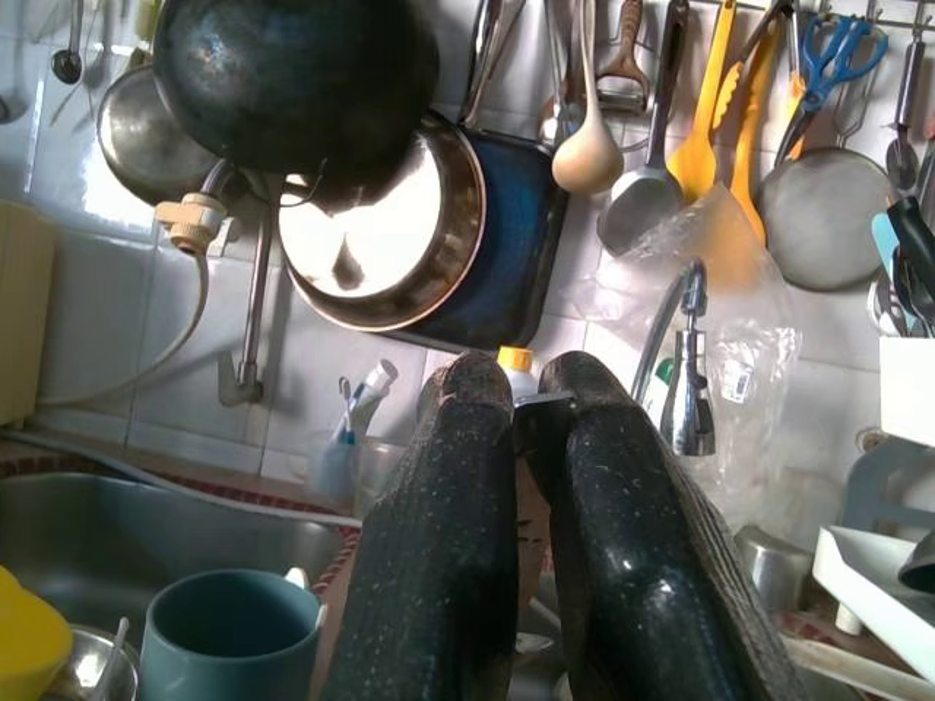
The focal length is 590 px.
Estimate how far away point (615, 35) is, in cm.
68.7
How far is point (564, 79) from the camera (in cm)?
69.2
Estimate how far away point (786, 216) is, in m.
0.675
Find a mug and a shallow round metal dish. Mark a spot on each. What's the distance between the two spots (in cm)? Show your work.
Mug: at (231, 634), depth ≈ 31.1 cm
Shallow round metal dish: at (377, 256), depth ≈ 66.2 cm
Difference across the image ≈ 25.3 cm
Depth difference = 66.2 − 31.1 = 35.1 cm
Distance = √(difference across the image² + depth difference²) = √(25.3² + 35.1²) = 43.3 cm
